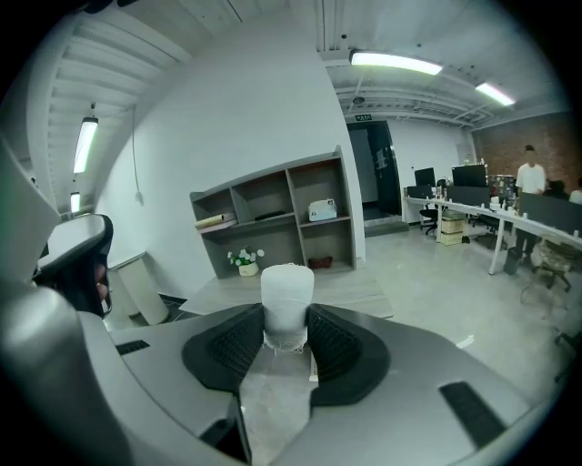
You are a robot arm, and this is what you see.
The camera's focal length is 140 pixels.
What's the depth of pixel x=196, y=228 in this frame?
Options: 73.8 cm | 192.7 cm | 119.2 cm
73.8 cm
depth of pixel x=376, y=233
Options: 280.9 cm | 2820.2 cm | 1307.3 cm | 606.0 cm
280.9 cm
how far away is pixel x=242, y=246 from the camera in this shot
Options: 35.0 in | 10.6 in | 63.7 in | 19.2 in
35.0 in
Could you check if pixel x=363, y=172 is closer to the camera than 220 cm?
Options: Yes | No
No
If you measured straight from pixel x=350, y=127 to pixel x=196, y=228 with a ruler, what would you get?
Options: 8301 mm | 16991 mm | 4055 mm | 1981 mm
4055 mm
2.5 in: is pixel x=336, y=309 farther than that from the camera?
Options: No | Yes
Yes
